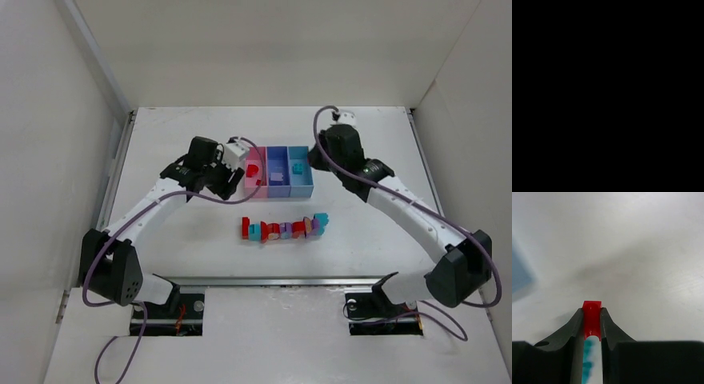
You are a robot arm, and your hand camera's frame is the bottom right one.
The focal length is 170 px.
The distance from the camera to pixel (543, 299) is 216 millimetres.
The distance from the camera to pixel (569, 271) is 196 millimetres.
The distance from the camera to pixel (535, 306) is 222 millimetres.
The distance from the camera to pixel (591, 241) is 178 millimetres.
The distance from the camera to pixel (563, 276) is 199 millimetres.
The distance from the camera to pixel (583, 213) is 168 millimetres.
